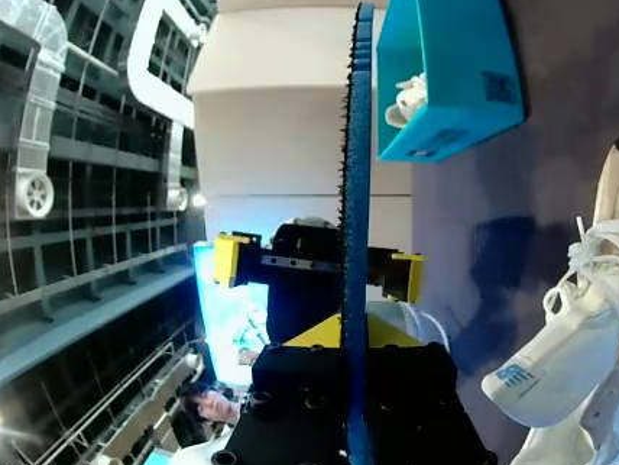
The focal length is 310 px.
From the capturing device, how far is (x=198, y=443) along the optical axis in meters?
5.81

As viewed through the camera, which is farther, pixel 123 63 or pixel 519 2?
pixel 123 63

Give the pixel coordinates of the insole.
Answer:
(355, 209)

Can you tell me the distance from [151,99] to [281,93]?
15.405 ft

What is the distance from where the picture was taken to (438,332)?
0.64 m

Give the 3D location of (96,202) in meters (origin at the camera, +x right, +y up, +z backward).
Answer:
(-4.033, 0.438, -4.671)

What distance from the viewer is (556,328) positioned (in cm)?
13.2

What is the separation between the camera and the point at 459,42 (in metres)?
0.29

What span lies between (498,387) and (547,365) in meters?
0.03

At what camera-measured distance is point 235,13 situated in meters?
1.71

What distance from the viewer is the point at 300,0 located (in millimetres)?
1651

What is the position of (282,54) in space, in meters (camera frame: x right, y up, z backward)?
(-0.191, 1.040, -1.583)

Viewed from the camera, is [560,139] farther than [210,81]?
No

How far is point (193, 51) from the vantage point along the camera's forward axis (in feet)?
18.53

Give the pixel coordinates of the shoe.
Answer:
[612,312]

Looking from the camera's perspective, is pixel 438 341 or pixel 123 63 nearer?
pixel 438 341

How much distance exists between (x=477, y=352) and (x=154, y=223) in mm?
7346

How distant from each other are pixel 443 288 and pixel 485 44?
509 millimetres

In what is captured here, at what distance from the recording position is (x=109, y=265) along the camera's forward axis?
5.16 meters
